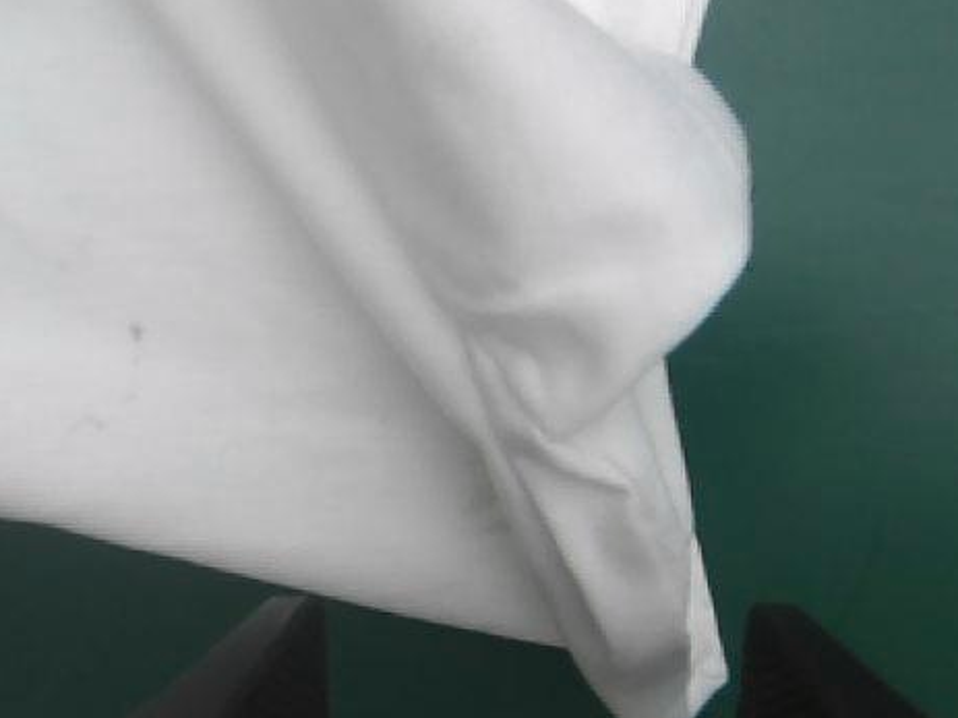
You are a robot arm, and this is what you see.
Which way in the onboard image, up or down, gets the tool pointing at the cloth seen at column 290, row 272?
Answer: up
The cloth seen at column 290, row 272, relative to the gripper: left side or right side?
Answer: left
